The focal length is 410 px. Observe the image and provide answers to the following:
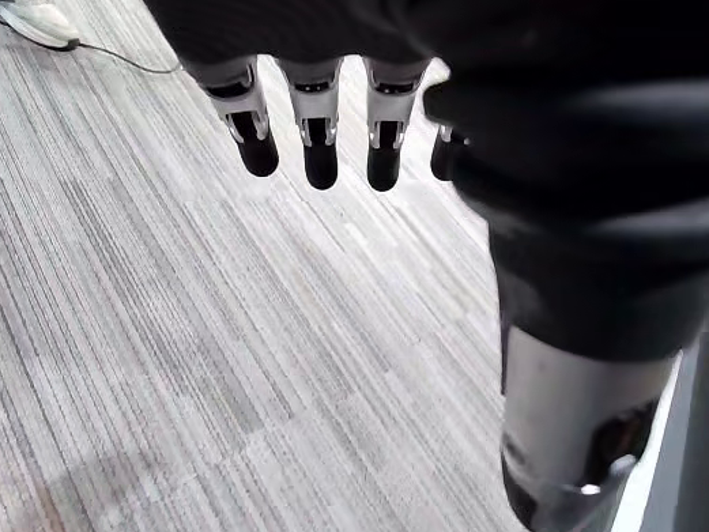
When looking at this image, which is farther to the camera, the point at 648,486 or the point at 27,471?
the point at 648,486

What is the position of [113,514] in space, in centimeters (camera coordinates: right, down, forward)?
(-26.1, 27.0, 44.8)

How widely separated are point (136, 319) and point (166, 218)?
216 mm

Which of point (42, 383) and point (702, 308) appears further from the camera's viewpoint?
point (42, 383)

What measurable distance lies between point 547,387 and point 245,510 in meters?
0.541

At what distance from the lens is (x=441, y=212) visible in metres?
1.089

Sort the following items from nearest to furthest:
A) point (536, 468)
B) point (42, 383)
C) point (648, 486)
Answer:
1. point (536, 468)
2. point (42, 383)
3. point (648, 486)

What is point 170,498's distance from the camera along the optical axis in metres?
0.484

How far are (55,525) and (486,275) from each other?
93.2 centimetres

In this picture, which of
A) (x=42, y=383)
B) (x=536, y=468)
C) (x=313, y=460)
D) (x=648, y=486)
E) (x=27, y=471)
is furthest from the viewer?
(x=648, y=486)

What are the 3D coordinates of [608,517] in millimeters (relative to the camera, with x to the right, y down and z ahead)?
(419, 414, 655)

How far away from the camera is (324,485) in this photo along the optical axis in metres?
0.583

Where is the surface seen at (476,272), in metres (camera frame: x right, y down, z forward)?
(0.313, 0.017, 1.041)

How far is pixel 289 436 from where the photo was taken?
1.974 ft

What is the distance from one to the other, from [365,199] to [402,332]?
37.9 centimetres

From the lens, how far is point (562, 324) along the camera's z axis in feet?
0.244

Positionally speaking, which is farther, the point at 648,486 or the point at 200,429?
the point at 648,486

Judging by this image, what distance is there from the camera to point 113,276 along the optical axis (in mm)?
626

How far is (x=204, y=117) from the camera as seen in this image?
3.191 ft

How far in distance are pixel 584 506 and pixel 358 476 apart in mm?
566

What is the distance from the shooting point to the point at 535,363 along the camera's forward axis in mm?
84

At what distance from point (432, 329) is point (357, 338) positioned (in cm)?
20.0

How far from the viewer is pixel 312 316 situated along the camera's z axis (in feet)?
2.511
